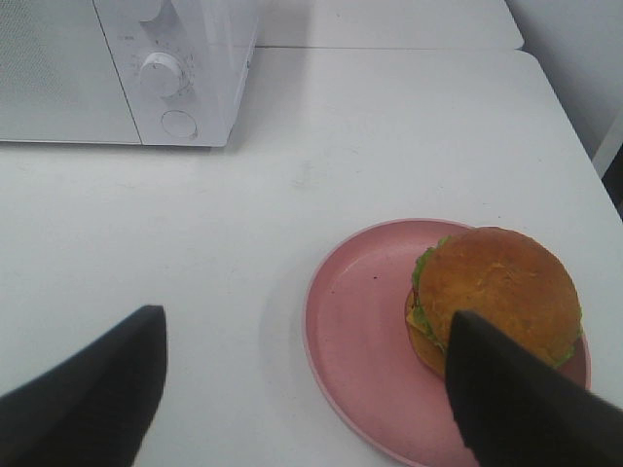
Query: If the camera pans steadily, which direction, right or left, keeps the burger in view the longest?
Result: Right.
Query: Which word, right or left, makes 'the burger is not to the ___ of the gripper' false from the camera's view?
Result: Right.
